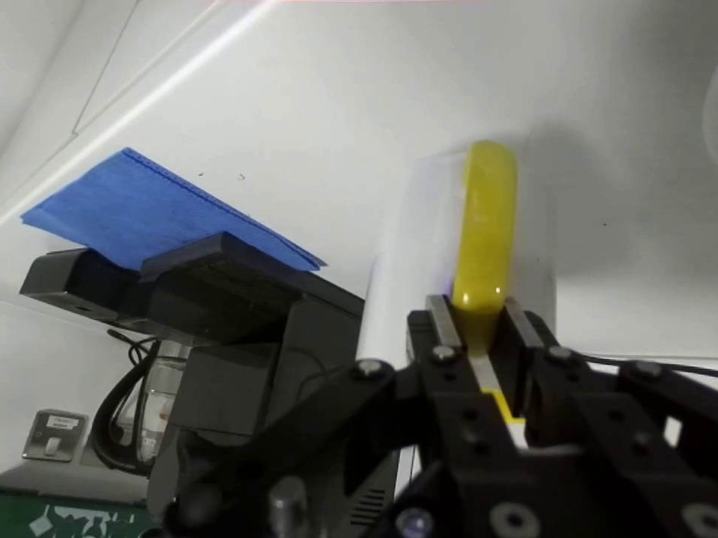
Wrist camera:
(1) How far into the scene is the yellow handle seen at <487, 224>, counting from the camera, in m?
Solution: 0.159 m.
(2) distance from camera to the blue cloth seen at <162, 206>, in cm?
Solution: Approximately 42.2 cm.
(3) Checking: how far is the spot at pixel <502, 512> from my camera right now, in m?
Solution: Maybe 0.070 m.
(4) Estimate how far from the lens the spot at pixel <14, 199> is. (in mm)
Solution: Depth: 516 mm.
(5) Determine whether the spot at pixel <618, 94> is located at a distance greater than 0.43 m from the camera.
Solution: No.
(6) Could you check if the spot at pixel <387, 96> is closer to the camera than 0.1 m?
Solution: No.
